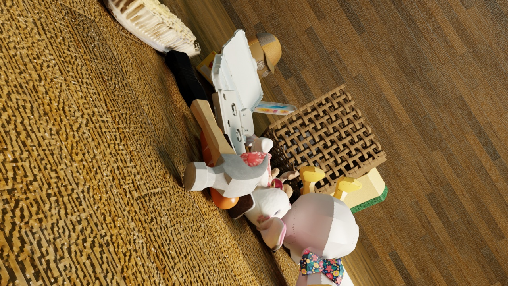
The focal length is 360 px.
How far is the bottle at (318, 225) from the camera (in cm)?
79.1
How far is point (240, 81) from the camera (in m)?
0.797
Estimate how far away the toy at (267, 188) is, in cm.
61.4
